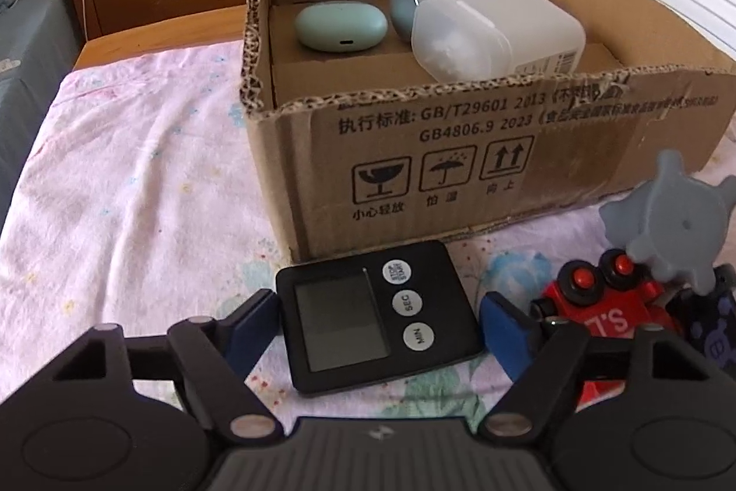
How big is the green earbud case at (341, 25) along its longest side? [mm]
It comes to about 59 millimeters.
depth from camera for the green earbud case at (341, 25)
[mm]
About 251 millimeters from the camera.
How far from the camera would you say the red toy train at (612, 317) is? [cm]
Its depth is about 13.0 centimeters.
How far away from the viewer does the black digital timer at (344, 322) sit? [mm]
It's about 148 millimeters away.
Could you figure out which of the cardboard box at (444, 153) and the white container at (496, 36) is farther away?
My answer is the white container.
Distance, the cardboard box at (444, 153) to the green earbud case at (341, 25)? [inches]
That's roughly 5.7 inches.
